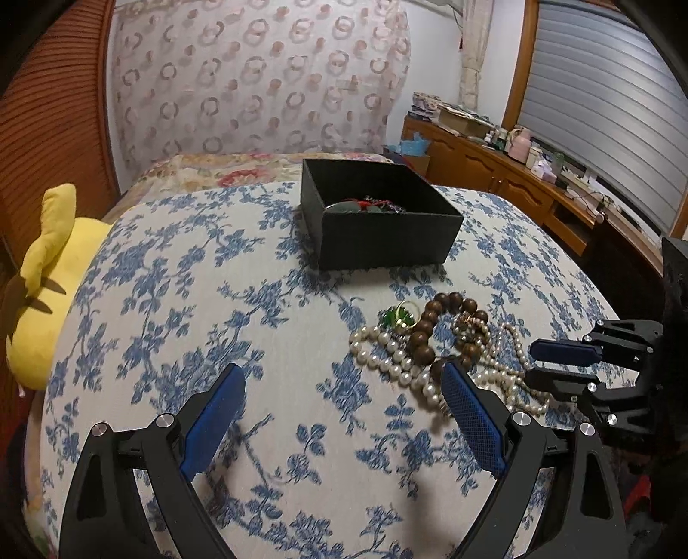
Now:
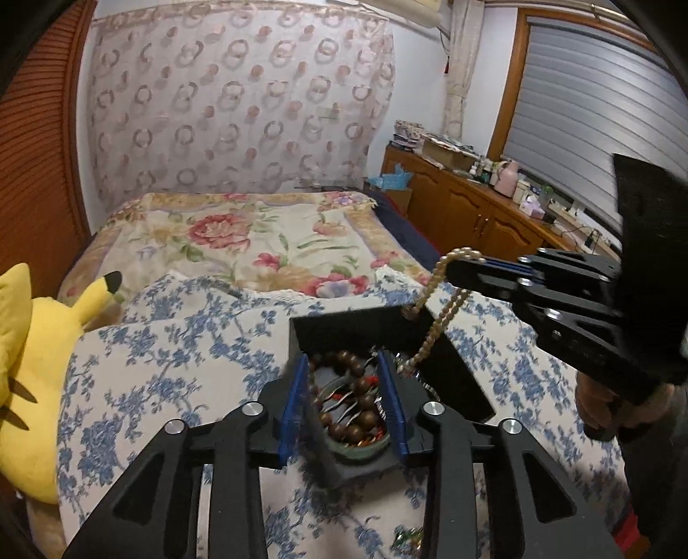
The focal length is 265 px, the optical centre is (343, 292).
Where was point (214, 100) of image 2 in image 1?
[238, 74]
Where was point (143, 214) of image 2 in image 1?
[173, 171]
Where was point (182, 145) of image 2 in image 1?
[208, 116]
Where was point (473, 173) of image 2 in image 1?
[488, 140]
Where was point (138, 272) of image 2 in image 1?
hidden
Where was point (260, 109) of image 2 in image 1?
[282, 82]
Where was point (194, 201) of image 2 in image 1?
[221, 160]
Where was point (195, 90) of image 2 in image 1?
[218, 65]
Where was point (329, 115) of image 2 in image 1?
[348, 87]
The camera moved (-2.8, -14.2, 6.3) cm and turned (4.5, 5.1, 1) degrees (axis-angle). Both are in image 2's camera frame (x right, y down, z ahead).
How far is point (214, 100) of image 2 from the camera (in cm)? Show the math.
In image 1: (238, 74)
Lens distortion: too large to triangulate
Estimated depth ≈ 125.7 cm
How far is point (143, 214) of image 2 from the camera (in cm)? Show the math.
In image 1: (173, 171)
Lens distortion: too large to triangulate
Estimated depth ≈ 84.3 cm
